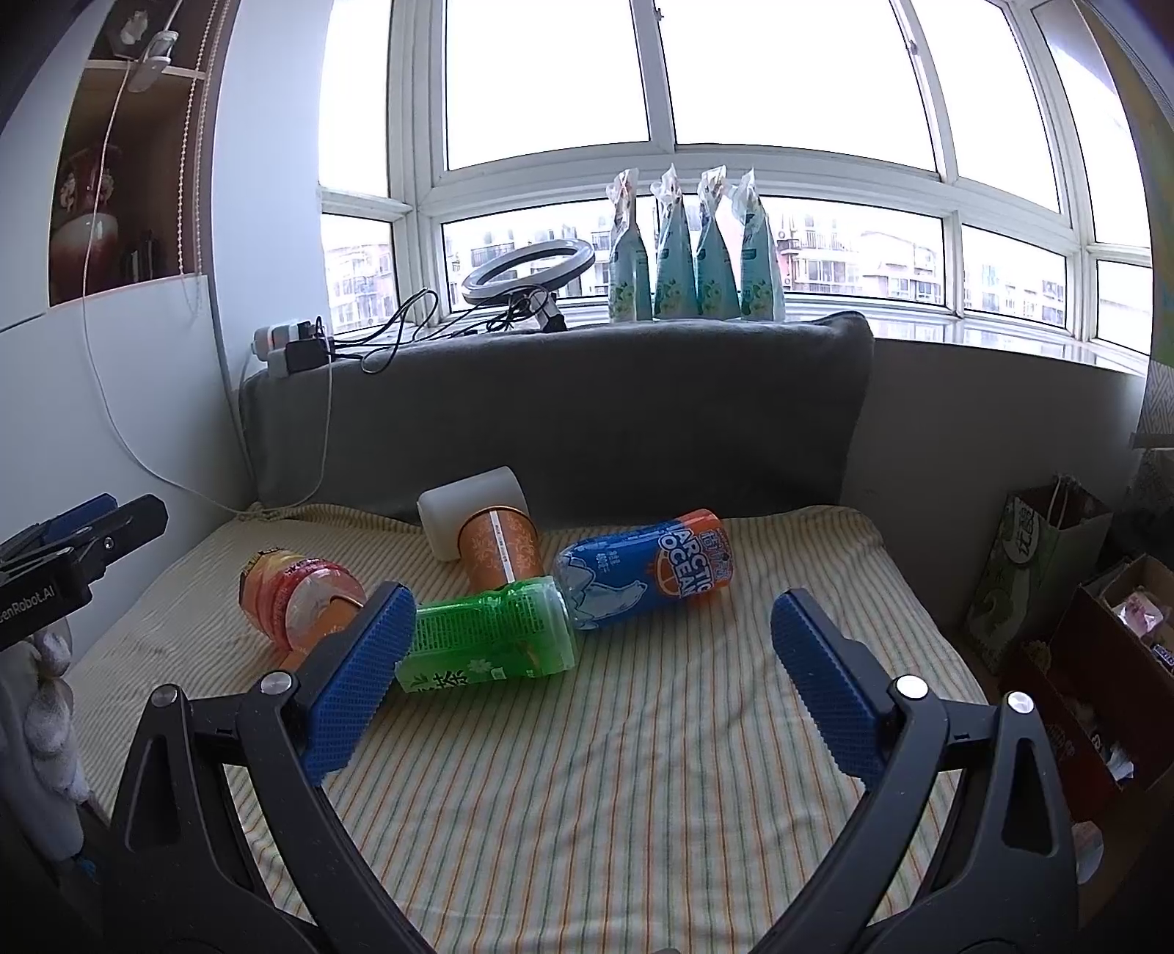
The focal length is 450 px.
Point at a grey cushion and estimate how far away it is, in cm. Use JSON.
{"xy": [666, 419], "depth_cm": 46.1}
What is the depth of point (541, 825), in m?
0.174
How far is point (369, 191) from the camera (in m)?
0.965
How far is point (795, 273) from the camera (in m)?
1.097
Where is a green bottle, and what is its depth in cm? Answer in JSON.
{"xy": [515, 630], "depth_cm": 25.5}
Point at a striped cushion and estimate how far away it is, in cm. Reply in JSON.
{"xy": [650, 796], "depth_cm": 18.8}
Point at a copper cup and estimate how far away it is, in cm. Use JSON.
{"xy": [499, 538], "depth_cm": 34.1}
